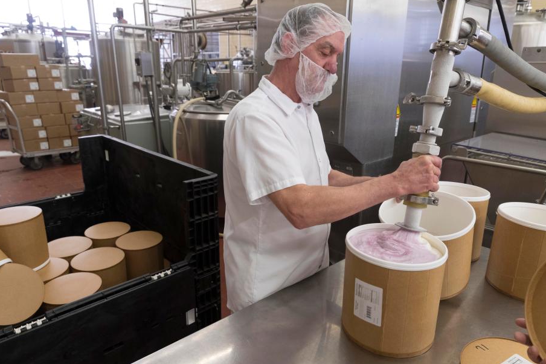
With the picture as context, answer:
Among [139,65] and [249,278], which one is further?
[139,65]

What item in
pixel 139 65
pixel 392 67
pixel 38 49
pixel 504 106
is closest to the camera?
pixel 504 106

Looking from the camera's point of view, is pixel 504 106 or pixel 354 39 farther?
pixel 354 39

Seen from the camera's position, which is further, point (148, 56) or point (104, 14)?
point (104, 14)

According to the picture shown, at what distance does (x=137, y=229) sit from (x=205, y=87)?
76.3 inches

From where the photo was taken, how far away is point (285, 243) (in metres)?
1.07

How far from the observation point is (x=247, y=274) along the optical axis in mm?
1050

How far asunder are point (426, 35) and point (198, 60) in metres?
2.14

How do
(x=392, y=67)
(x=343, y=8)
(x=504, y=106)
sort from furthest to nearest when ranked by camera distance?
(x=392, y=67) > (x=343, y=8) > (x=504, y=106)

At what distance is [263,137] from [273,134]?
0.03 meters

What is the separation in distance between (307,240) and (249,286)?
8.8 inches

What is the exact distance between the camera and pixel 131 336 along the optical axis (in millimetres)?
1043

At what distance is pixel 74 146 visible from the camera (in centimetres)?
501

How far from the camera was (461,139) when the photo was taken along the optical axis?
251 centimetres

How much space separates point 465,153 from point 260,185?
121cm

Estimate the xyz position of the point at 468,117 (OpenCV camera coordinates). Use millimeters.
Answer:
(1360, -448, 2488)

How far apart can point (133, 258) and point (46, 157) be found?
15.6ft

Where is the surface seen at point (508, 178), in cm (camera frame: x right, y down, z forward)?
(101, -2, 153)

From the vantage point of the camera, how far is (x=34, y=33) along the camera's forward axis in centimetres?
689

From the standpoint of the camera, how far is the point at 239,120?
94cm

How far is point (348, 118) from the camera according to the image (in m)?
1.65

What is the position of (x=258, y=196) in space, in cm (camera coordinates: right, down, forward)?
(-3, 4, 87)

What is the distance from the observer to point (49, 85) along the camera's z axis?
15.3 ft
